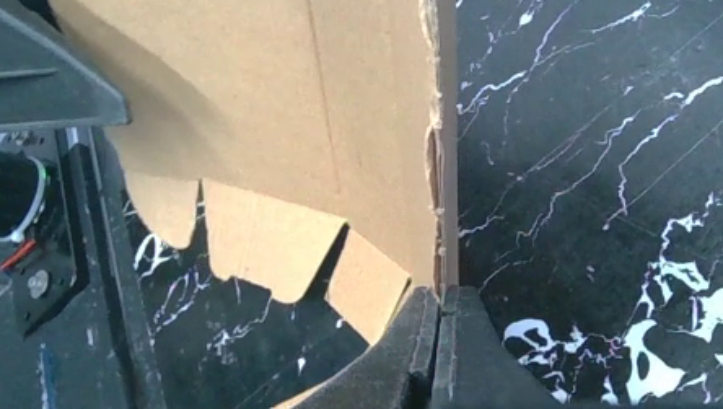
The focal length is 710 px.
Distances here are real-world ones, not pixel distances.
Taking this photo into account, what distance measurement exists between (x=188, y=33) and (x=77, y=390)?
323 millimetres

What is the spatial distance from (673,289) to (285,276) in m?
0.196

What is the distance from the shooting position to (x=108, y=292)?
0.486 m

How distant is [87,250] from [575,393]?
0.375 m

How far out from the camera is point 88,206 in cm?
52.8

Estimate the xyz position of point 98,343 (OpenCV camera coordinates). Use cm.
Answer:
(-16.3, 8.8, 47.6)

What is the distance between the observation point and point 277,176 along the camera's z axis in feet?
0.831

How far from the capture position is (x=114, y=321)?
0.472 m

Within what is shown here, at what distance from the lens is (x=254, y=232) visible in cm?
38.0

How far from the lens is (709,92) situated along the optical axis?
256 millimetres

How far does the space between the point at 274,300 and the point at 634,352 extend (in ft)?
0.641

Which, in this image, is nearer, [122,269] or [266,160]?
[266,160]

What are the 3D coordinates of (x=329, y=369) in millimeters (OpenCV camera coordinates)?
(-14, 78, 341)

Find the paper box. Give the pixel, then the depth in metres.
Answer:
[245, 35], 0.213 metres

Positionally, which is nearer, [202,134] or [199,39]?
[199,39]

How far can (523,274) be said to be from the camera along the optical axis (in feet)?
0.941

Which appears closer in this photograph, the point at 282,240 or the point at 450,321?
the point at 450,321

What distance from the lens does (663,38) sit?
27.7 cm
